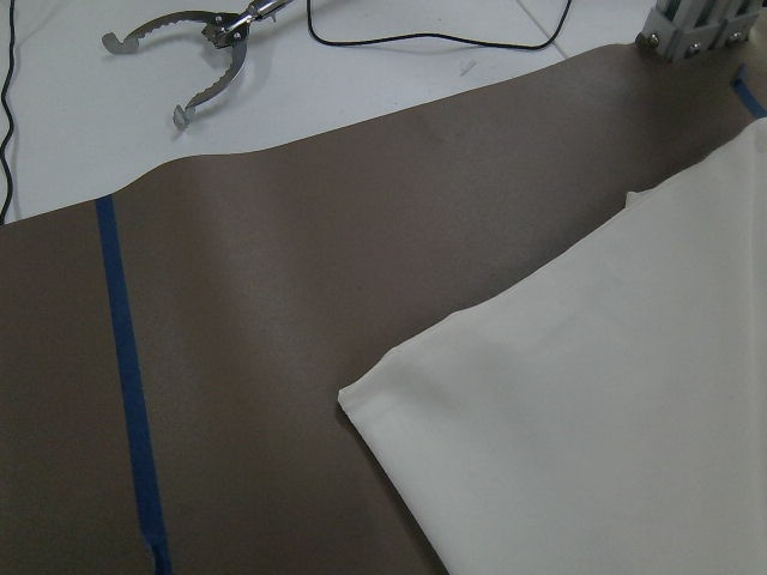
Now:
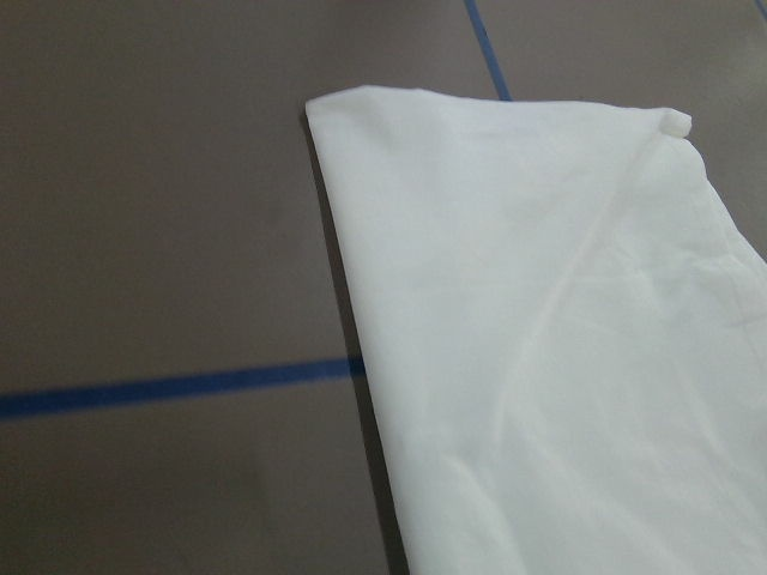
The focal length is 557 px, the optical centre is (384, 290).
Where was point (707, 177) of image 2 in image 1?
out of view
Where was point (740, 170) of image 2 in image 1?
out of view
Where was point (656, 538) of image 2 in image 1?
out of view
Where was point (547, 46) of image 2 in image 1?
out of view
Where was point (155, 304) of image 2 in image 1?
out of view
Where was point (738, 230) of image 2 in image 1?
out of view
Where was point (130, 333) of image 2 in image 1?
out of view
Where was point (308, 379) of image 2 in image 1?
out of view
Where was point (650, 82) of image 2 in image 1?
out of view
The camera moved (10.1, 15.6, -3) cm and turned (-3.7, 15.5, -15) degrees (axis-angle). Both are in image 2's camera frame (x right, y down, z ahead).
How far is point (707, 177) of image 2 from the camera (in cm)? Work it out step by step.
Match in image 1: out of view, so can't triangulate
Estimated depth ≈ 42.9 cm
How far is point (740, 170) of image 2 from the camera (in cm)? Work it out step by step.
Match in image 1: out of view, so can't triangulate
Estimated depth ≈ 44.6 cm
